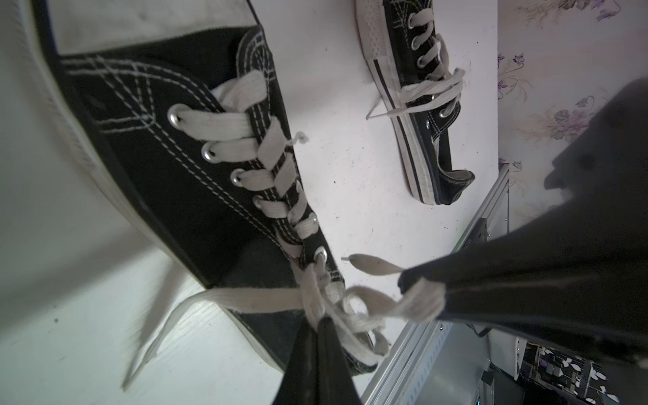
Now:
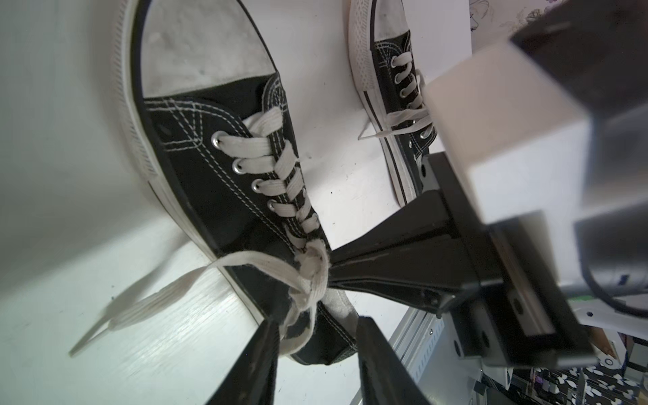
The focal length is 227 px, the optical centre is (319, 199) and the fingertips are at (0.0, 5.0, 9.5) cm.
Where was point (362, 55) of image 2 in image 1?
[372, 12]
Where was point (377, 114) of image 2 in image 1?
[390, 88]
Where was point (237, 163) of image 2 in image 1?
[208, 148]
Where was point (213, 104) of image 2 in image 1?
[164, 65]
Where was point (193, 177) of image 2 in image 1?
[146, 167]
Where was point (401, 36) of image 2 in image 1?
out of view
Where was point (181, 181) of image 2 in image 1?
[129, 174]
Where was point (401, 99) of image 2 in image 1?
[418, 69]
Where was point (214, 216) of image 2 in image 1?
[181, 217]
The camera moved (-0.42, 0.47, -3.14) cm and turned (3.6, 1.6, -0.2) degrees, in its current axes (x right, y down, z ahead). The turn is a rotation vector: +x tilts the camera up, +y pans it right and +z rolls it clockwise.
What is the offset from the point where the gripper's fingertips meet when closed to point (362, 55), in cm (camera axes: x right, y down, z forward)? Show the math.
In image 1: (372, 12)
Lens distortion: small
Corrected for the turn = (372, 12) rotated by (-3.6, -1.6, 0.2) degrees = (364, 36)
Parallax in y = 36 - 55 = -19 px
Pixels from centre = 36 - 199 = -163 px
Depth = (focal length · move down - pixels from centre · move ahead) / parallax = (227 · 0.47 - (-163) · (-3.14)) / (-19) = (106.69 - 511.82) / (-19) = -405.13 / (-19) = 21.3 cm
Right of the camera ≈ 4.0 cm
Down from the camera ≈ -12.7 cm
From the fingertips = (right, down, depth) - fingertips = (4.0, -12.7, 21.3) - (0.0, 5.0, 9.5) = (4.0, -17.7, 11.8) cm
Would closing now pinch that exact spot? no
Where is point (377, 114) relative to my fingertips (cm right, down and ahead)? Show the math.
In image 1: (390, 88)
Lens distortion: small
Corrected for the turn = (390, 88) rotated by (-3.6, -1.6, 0.2) degrees = (382, 106)
Parallax in y = 106 - 114 = -8 px, too small to triangulate
Depth by eye ≈ 24.5 cm
Right of the camera ≈ 6.2 cm
Down from the camera ≈ -8.6 cm
From the fingertips = (right, down, depth) - fingertips = (6.2, -8.6, 24.5) - (0.0, 5.0, 9.5) = (6.2, -13.6, 15.0) cm
Would closing now pinch that exact spot? no
